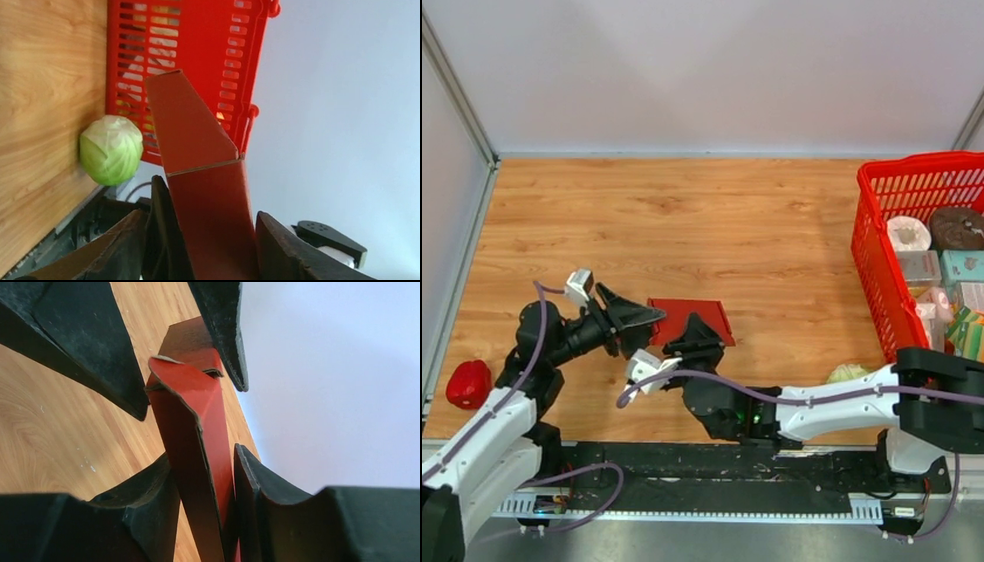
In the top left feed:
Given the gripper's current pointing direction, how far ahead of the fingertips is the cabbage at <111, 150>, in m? 0.225 m
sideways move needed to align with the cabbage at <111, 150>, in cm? left 12.1 cm
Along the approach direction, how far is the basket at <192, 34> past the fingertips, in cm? 38.4 cm
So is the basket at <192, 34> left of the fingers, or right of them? left
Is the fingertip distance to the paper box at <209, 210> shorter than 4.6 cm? yes
